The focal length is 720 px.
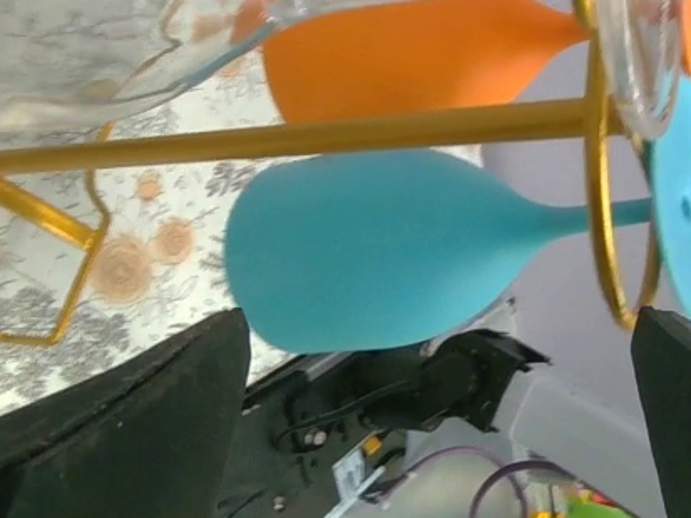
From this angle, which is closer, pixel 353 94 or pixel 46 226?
pixel 353 94

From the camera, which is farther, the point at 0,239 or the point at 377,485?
the point at 377,485

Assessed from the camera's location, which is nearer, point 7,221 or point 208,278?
point 7,221

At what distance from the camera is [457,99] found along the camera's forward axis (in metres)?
0.26

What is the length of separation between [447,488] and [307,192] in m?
0.56

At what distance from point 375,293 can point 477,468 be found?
603 millimetres

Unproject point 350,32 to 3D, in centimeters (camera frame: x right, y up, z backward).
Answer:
(0.3, 8.4, -26.8)

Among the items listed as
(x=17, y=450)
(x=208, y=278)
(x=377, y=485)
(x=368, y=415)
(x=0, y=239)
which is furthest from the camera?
(x=377, y=485)

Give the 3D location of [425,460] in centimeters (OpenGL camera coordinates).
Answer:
(7.9, -19.4, -69.6)

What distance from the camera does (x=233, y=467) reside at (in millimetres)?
512

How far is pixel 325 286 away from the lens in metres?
0.26

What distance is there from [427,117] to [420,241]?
5.0 centimetres

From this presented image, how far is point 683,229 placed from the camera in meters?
0.20

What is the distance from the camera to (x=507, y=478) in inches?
33.73

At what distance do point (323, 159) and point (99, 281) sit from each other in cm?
22.1

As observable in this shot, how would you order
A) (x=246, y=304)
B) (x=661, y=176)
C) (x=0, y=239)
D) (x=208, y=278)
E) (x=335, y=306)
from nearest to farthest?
(x=661, y=176) < (x=335, y=306) < (x=246, y=304) < (x=0, y=239) < (x=208, y=278)

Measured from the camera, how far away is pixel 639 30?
5.39 inches

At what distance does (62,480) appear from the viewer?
83 mm

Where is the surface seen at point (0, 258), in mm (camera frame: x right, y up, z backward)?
(-172, 1, -394)

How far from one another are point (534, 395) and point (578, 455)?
51 mm

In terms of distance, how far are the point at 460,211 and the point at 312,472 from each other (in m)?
0.39

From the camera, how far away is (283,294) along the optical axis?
272 mm

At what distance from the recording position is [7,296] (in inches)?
15.62
